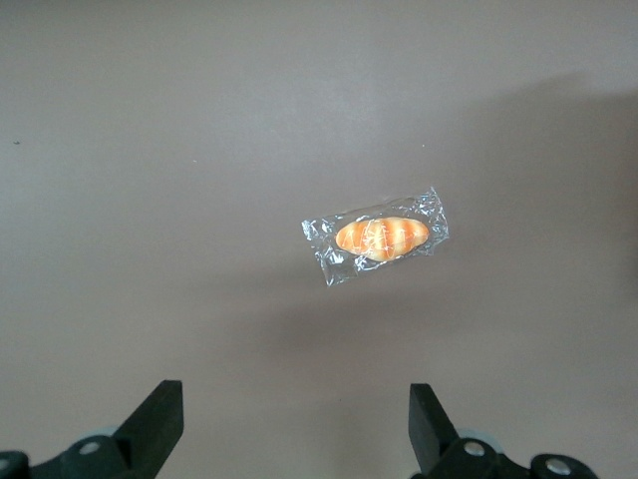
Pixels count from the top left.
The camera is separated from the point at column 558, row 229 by 57cm.
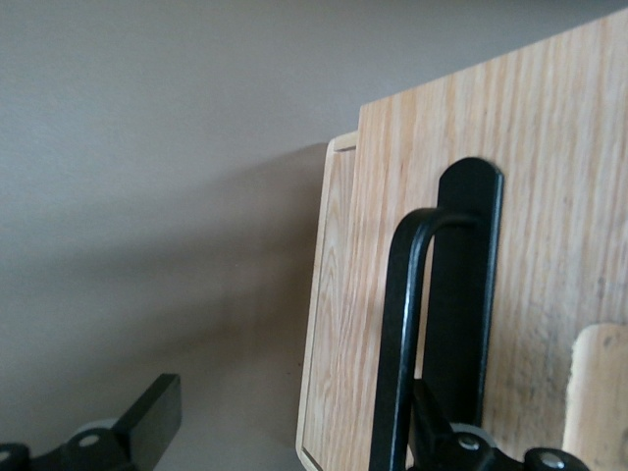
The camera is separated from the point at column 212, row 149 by 35cm.
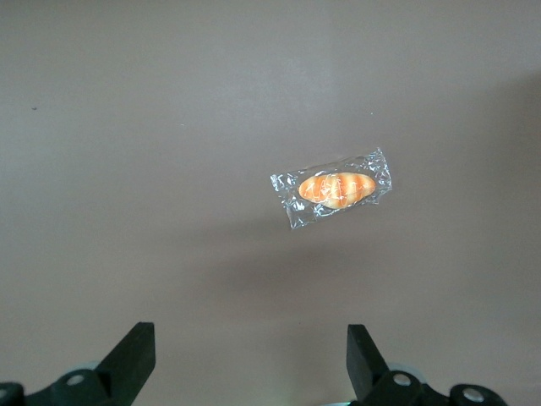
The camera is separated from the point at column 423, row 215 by 59cm.
